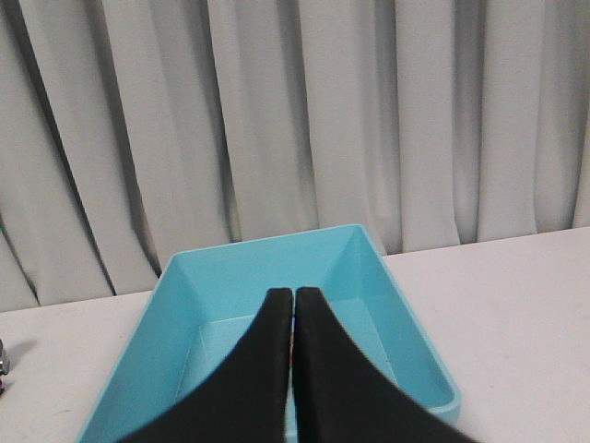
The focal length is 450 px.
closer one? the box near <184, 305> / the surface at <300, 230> The box near <184, 305>.
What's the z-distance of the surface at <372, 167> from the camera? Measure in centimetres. Approximately 63.8 centimetres.
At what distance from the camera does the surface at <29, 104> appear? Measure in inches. Approximately 23.0 inches.
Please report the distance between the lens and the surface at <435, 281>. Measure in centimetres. Approximately 61.1 centimetres.
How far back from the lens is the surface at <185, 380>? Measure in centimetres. Approximately 47.6 centimetres.
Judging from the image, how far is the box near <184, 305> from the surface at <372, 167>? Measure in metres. Approximately 0.313 metres.
